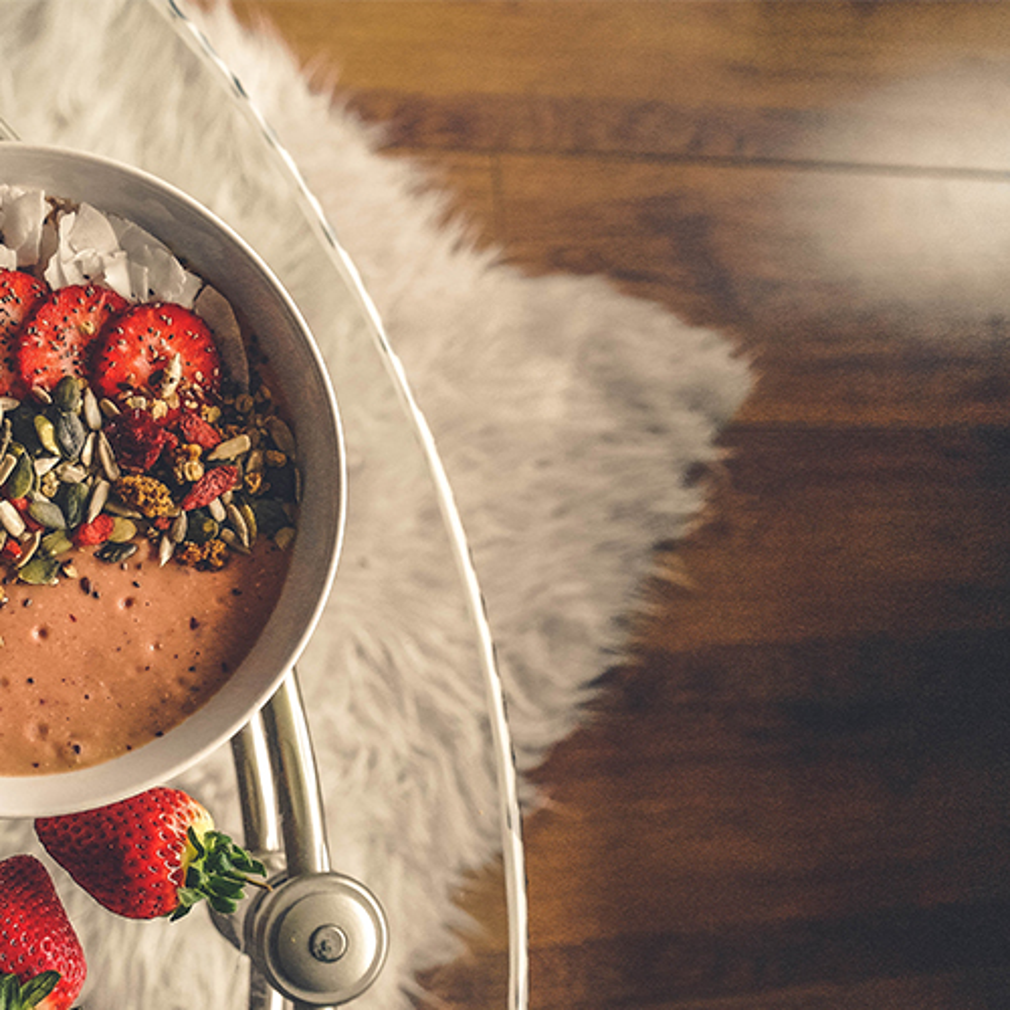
Q: What's the distance to the sliced strawberry at pixel x=156, y=352 from the camera position?
A: 30.4 centimeters.
Q: What's the range from the camera to the whole strawberry at pixel x=150, y=855?
A: 29.1 centimeters.
Q: Quick one: depth of the coconut flake at pixel x=225, y=334?
A: 30.7 centimeters.
Q: Work out how far the spot at pixel x=364, y=461 is from the camera's viewpoint.
A: 33.9 centimeters.
Q: What's the spatial distance between the sliced strawberry at pixel x=156, y=352 and the spot at pixel x=126, y=833?
A: 10.3 centimeters.
Q: How far away from the viewer does the spot at pixel x=69, y=501 sit?
A: 30.0 centimeters.
